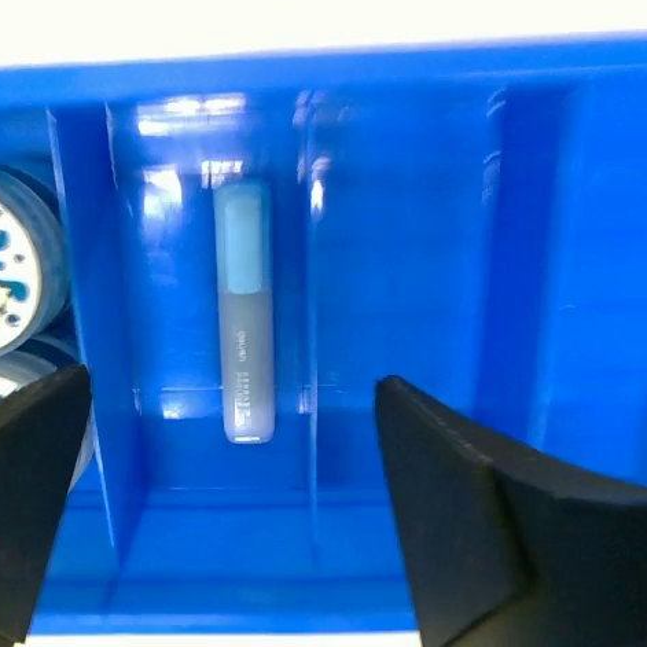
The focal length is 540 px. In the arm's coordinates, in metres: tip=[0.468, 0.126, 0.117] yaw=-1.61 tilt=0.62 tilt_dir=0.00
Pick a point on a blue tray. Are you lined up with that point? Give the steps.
Blue tray: pixel (481, 203)
Going straight down, the gripper lands at: (243, 311)
Error right in the picture ≈ 0.101 m
Error up in the picture ≈ 0.045 m
Picture right, in the arm's axes = (cos(yaw), sin(yaw)) = (cos(-1.61), sin(-1.61)) = (-0.039, -0.999)
Picture up, in the arm's axes = (-sin(yaw), cos(yaw)) = (0.999, -0.039)
Move = error right * picture right + error up * picture up = 0.101 * (-0.039, -0.999) + 0.045 * (0.999, -0.039) = (0.041, -0.103) m
Goal = tip + move = (0.468, 0.126) + (0.041, -0.103) = (0.509, 0.023) m
Length of the move = sqrt(0.041^2 + (-0.103)^2) = 0.111 m
Lined up (within 0.02 m)? 0.111 >= 0.02, so no
